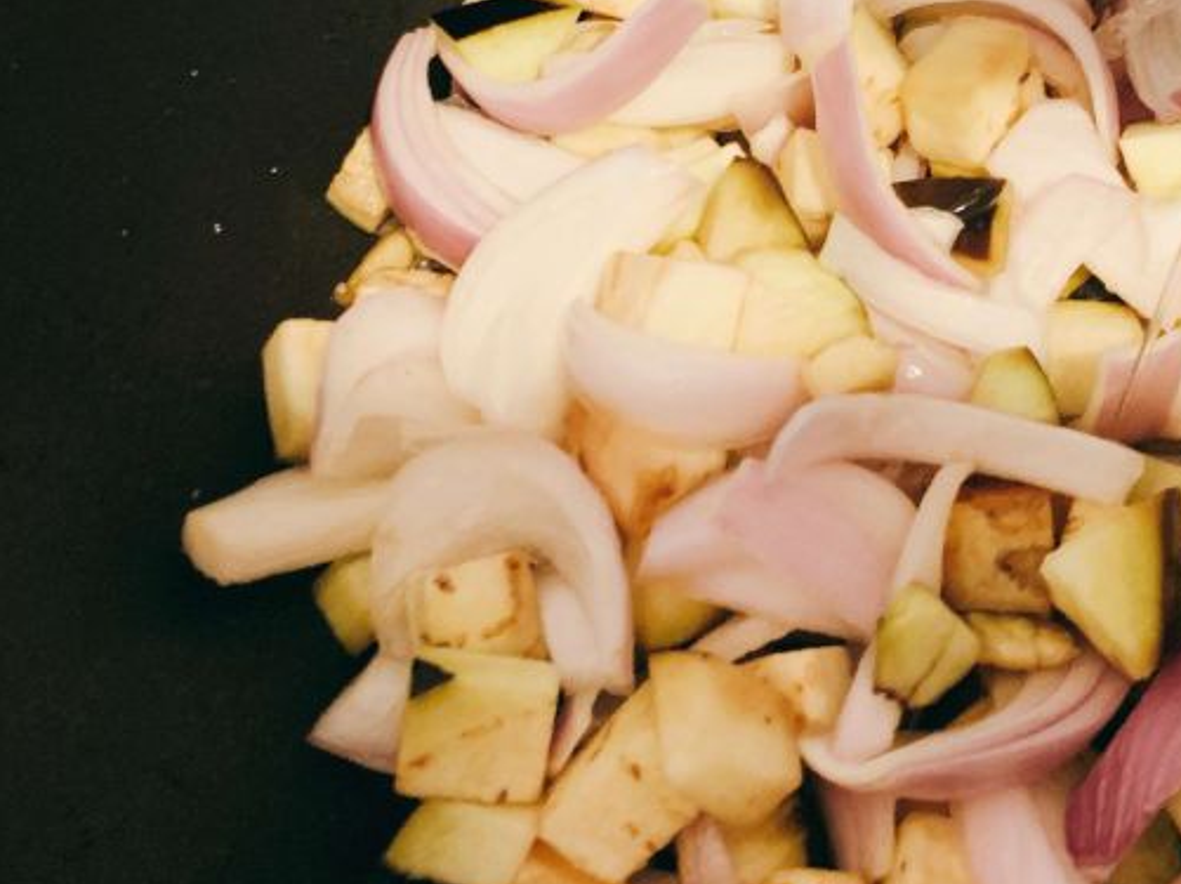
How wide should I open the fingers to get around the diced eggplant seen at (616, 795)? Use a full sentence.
Edge to edge, the diced eggplant seen at (616, 795) spans 21 mm.
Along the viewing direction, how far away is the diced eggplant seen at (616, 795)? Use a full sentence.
The distance between the lens and the diced eggplant seen at (616, 795) is 318 mm.
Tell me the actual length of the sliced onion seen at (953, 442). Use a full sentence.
Along its longest axis, the sliced onion seen at (953, 442) measures 54 mm.
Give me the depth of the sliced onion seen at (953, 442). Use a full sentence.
From the viewpoint of this photo, the sliced onion seen at (953, 442) is 336 mm away.
